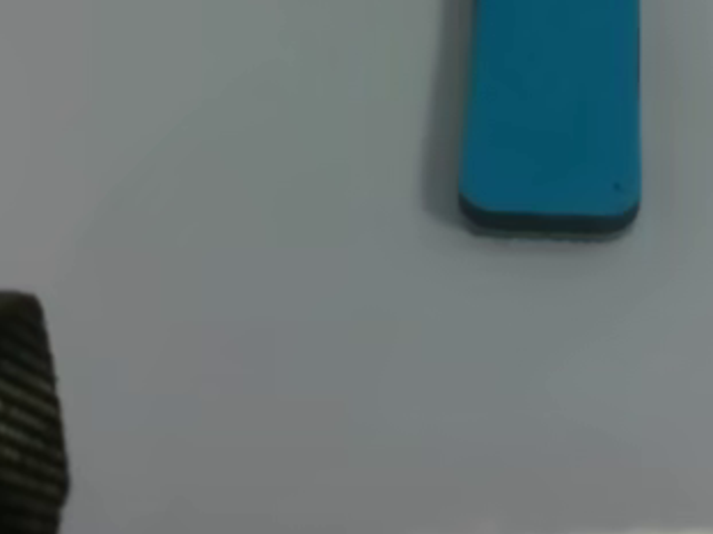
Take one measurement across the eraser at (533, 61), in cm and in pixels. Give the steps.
Real size ≈ 4.6 cm
Edges: (468, 61), (638, 61)
Size in the image = 638 - 468 = 170 px
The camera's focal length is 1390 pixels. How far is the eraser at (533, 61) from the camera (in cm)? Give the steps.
Distance from the camera = focal length × real size / size in the image = 1390 × 4.6 / 170 = 37.6 cm
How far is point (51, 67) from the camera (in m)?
0.390
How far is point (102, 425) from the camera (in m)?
0.332
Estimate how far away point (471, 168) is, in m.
0.357
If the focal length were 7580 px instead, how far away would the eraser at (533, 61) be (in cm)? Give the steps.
Distance from the camera = focal length × real size / size in the image = 7580 × 4.6 / 170 = 205.1 cm
